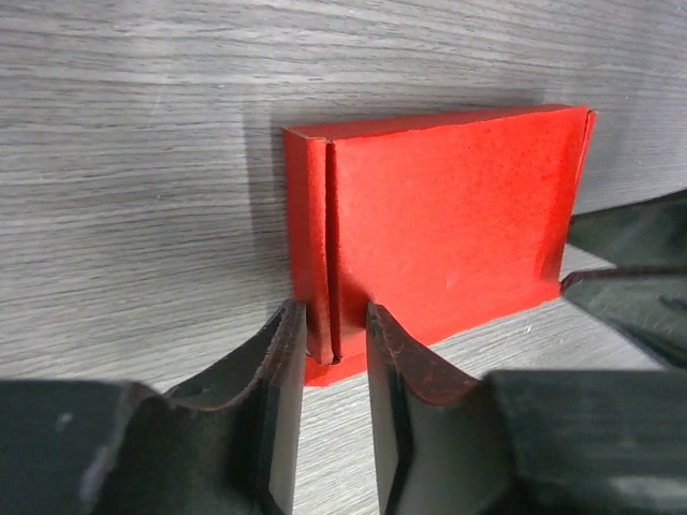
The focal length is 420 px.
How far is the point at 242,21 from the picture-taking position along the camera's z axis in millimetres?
117

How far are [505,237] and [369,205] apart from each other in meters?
0.072

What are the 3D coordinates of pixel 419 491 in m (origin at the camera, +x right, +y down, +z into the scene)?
(0.012, 0.036, 0.065)

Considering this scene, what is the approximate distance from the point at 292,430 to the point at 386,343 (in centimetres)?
3.4

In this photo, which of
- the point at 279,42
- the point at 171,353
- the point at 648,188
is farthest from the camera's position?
the point at 648,188

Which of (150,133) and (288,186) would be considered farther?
(288,186)

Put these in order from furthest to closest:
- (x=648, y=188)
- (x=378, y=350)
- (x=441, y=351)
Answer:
1. (x=648, y=188)
2. (x=441, y=351)
3. (x=378, y=350)

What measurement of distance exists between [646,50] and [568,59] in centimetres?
6.4

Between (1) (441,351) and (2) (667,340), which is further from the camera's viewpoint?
(1) (441,351)

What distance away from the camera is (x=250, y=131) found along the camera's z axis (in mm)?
130

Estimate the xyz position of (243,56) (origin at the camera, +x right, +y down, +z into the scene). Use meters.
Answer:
(-0.029, -0.059, 0.120)

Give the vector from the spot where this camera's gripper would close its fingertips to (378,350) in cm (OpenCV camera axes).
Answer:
(1.1, 0.3, -4.9)

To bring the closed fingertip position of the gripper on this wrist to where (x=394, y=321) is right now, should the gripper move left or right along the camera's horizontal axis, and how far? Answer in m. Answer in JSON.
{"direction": "right", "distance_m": 0.018}

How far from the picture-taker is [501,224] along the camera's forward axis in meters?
0.170

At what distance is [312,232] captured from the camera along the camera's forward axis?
0.130 metres

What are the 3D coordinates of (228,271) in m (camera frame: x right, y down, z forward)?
(-0.040, 0.004, 0.145)

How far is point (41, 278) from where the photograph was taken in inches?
4.57

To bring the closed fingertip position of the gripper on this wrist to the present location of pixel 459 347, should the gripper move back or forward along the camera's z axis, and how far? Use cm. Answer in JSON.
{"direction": "forward", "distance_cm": 8.6}

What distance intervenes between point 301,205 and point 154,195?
43 millimetres

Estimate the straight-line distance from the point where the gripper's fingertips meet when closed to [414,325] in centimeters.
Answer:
3.5

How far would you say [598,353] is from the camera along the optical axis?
1.119ft

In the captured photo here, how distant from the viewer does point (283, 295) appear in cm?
16.0

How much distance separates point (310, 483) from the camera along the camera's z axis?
214mm

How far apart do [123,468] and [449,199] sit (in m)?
0.135

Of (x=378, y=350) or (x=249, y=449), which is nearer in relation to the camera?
(x=249, y=449)

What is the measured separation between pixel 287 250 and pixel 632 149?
223 millimetres

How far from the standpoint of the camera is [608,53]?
0.202m
